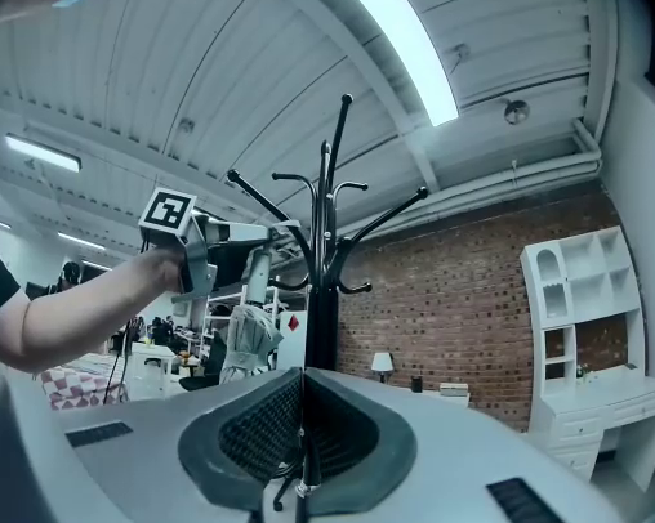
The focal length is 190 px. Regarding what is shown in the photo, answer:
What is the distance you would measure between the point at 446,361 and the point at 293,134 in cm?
255.8

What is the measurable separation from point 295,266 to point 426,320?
229.3 centimetres

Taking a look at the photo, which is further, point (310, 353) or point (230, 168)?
point (230, 168)

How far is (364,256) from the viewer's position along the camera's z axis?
2.632 metres

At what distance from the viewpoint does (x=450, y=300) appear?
5.903 feet

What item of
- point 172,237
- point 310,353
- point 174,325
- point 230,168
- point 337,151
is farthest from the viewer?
point 174,325

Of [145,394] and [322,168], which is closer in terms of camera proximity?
[322,168]

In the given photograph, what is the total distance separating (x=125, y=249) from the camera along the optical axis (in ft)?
11.369

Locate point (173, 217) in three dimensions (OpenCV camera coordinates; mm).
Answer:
(-205, -63, 212)

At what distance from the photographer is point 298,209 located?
8.663 ft

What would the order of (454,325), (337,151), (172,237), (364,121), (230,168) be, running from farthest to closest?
(230,168) → (454,325) → (364,121) → (337,151) → (172,237)

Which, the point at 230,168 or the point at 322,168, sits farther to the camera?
the point at 230,168

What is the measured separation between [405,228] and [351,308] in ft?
4.016

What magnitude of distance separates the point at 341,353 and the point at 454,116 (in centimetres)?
264.4

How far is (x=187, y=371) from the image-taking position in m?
3.158

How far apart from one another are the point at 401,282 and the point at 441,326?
2.118 feet

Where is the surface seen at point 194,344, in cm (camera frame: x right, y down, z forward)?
(-387.5, 244.3, 460.1)

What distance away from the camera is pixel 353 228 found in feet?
7.783

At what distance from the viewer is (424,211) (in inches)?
77.28

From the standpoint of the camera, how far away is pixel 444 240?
2016 mm

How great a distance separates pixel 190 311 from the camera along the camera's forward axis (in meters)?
5.115

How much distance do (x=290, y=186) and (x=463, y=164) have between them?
1.921 metres

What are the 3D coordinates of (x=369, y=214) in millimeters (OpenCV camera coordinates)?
(598, -666, 2727)
